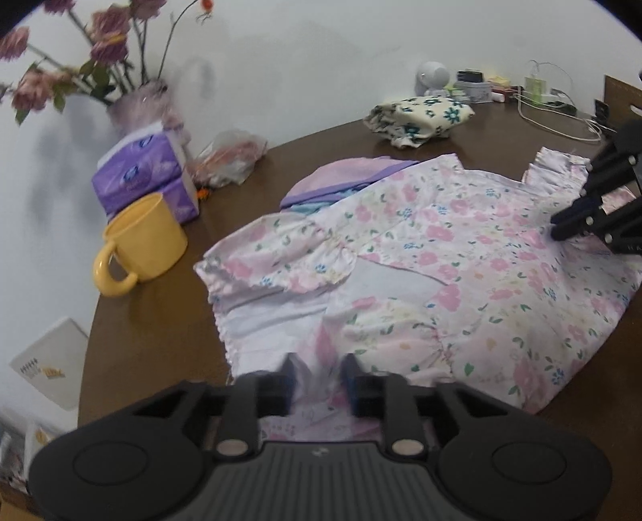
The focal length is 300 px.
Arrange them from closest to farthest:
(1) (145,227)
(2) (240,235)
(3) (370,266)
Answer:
(2) (240,235) < (3) (370,266) < (1) (145,227)

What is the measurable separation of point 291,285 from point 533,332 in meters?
0.173

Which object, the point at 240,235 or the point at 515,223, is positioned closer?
the point at 240,235

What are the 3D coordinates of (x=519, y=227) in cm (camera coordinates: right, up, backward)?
(19.3, 6.3, -24.5)

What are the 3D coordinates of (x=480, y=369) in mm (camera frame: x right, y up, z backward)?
(87, -44, -146)

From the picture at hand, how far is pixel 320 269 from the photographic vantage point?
237 millimetres

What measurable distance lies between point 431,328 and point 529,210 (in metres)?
0.208

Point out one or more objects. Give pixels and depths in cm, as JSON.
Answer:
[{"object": "pink floral dress", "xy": [462, 249], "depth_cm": 24.1}, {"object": "crinkled bag", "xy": [229, 156], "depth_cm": 47.1}, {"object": "folded cream floral cloth", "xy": [421, 116], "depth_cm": 38.9}, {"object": "round brown table", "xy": [161, 321], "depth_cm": 27.1}, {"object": "yellow mug", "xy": [141, 245], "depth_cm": 30.0}, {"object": "purple garment", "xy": [345, 176], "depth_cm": 32.1}]

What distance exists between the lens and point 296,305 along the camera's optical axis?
225 mm

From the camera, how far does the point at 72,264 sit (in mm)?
552

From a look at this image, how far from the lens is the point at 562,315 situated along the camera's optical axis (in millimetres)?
164

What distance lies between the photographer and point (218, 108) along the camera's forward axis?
52.2cm

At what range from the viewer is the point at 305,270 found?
0.758 ft

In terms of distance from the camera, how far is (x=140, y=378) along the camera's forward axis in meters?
0.223

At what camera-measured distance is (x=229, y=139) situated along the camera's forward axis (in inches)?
19.32

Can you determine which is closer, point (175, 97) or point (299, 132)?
point (175, 97)

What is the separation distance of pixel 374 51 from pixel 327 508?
0.814 meters

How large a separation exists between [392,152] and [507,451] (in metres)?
0.468
